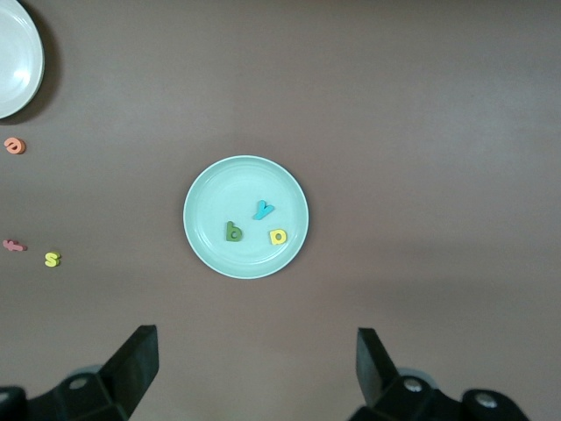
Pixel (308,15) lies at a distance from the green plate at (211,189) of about 31 cm.
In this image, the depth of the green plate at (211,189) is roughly 55 cm.
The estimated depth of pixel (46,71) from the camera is 53 cm.
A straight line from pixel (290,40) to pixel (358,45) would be 10 cm long.
